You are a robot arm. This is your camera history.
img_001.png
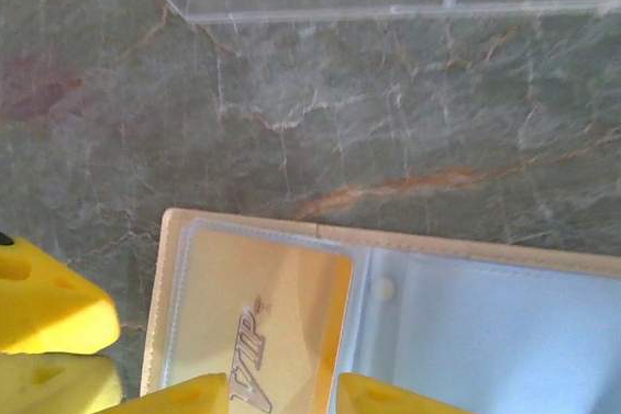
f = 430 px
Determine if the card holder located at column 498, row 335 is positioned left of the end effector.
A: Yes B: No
B: No
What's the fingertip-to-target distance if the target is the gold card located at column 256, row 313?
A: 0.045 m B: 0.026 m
A: 0.045 m
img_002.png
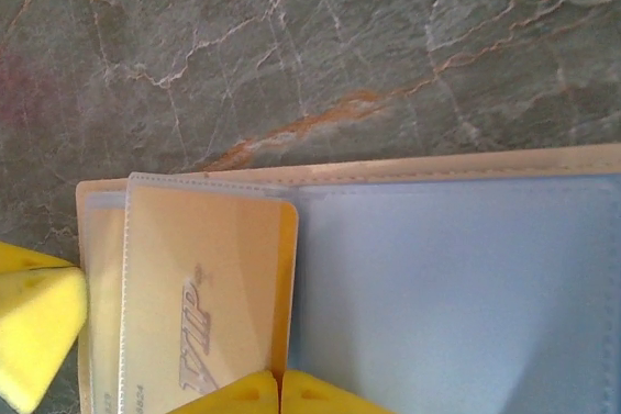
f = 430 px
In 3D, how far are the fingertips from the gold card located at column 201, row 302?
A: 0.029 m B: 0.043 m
A: 0.029 m
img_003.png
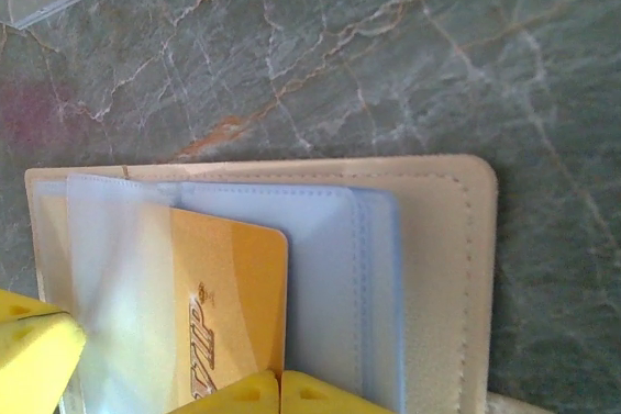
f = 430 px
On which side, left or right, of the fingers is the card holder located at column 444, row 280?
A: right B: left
A: right
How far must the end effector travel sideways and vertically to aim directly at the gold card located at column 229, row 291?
left 0.013 m / up 0.015 m
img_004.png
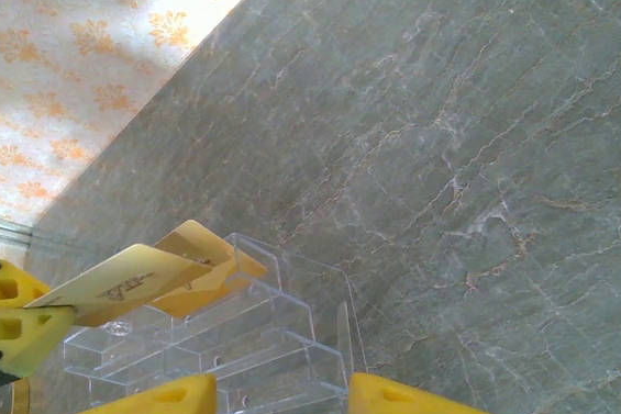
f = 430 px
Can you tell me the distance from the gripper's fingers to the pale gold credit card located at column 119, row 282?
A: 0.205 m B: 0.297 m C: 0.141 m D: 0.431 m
C: 0.141 m
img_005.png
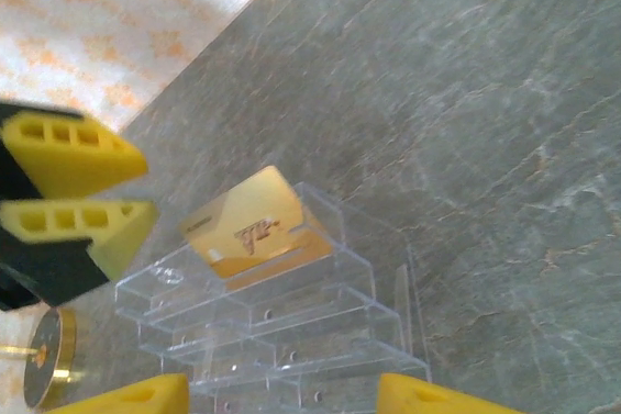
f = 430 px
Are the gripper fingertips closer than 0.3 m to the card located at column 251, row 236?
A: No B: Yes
B: Yes
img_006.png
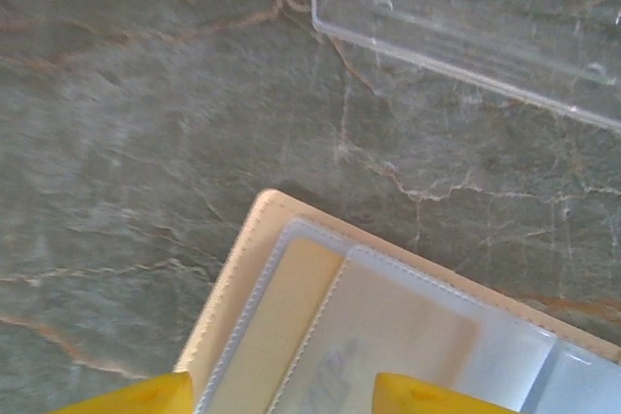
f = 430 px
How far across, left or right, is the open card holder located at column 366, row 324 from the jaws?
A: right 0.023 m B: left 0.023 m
A: right 0.023 m
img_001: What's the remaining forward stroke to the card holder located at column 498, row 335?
0.013 m
